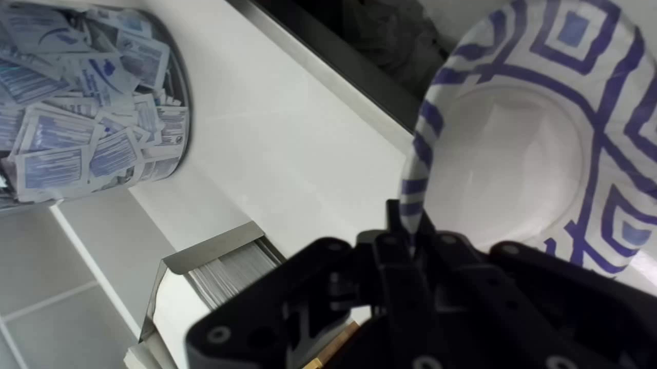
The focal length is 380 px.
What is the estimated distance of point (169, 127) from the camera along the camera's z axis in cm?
43.5

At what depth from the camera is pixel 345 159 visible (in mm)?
338

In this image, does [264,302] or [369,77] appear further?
[369,77]

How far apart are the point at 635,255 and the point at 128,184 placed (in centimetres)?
48.6

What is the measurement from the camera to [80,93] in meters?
0.356

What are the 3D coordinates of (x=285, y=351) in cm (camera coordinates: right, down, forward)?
(-1.1, 3.9, 8.9)

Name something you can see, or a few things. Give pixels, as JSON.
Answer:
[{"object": "plate", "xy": [503, 164]}]

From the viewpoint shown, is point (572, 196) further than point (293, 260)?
Yes

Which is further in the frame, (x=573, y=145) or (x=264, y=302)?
(x=573, y=145)

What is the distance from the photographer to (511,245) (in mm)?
122

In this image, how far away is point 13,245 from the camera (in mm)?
482

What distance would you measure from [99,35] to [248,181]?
21.2cm

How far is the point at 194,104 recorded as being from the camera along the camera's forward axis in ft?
1.477

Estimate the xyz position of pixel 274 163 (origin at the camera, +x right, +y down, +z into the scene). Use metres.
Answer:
(-0.060, -0.024, 0.393)

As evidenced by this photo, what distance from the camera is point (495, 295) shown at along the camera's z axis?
92mm

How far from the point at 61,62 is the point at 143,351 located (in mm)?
309

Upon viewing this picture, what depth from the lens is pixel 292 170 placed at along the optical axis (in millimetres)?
381

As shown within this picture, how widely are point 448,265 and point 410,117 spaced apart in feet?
0.720
